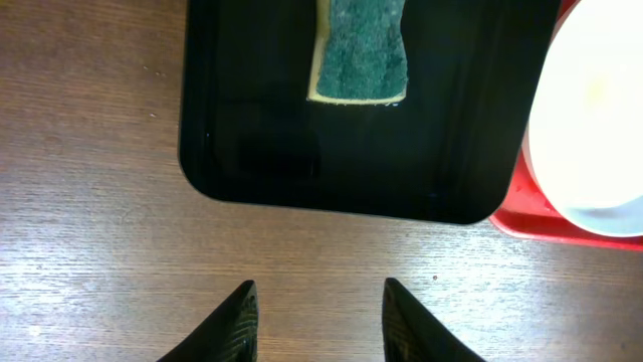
Query: Taking the camera as the origin, where is the sponge? Express it as x, y, z in centimeters along x right, y down, z forward.
Result: (1.9, -5.8, 17.5)
